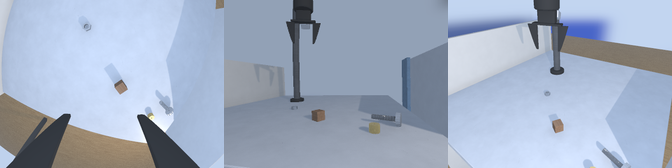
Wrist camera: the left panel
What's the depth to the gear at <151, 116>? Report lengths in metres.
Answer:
Approximately 0.422m.
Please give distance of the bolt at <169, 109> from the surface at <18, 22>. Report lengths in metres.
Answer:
Approximately 0.754m.
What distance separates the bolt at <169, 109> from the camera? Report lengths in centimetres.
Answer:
Maybe 41.1cm.
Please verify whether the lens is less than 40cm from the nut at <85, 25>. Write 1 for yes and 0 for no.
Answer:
1
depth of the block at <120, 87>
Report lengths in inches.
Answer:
It's roughly 14.2in from the lens.
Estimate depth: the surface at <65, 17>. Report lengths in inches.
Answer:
It's 11.9in away.
